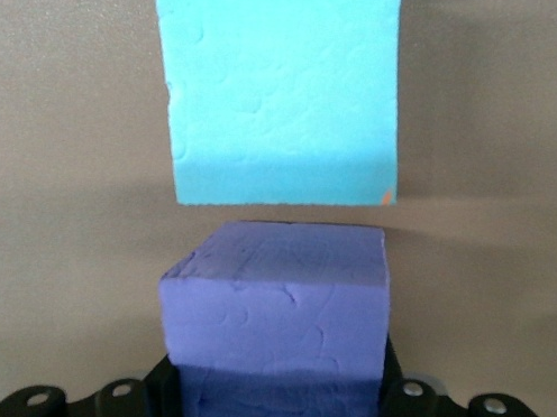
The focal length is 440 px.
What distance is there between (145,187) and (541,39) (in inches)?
6.11

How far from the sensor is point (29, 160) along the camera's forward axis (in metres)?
0.190

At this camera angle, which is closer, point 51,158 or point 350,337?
point 350,337

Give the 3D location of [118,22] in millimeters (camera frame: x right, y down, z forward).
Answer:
(-59, -69, 164)

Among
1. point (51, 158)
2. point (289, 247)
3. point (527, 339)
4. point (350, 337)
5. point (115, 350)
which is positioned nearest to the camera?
point (350, 337)

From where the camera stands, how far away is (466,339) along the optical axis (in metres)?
0.169

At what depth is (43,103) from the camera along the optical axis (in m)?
0.181

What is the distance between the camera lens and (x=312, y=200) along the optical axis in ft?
0.358

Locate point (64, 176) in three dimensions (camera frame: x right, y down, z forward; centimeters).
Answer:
(-8.9, -1.3, 18.8)

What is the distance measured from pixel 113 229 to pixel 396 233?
0.385 ft

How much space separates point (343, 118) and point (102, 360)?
17.3 cm

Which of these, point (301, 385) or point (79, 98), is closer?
point (301, 385)

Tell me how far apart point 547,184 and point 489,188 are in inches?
0.79

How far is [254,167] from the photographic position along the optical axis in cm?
11.0

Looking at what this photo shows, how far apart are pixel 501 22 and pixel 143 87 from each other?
0.130 metres

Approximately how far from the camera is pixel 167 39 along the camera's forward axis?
4.16 inches

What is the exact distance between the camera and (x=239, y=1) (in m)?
0.100

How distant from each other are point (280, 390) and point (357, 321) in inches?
1.18

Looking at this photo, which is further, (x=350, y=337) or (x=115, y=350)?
(x=115, y=350)

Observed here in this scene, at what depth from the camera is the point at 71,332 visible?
0.211 meters

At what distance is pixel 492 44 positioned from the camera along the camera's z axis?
138 mm

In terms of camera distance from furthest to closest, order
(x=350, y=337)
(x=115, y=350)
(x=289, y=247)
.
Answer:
(x=115, y=350) > (x=289, y=247) > (x=350, y=337)

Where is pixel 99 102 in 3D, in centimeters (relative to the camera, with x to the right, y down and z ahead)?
(-7.0, -4.2, 17.5)
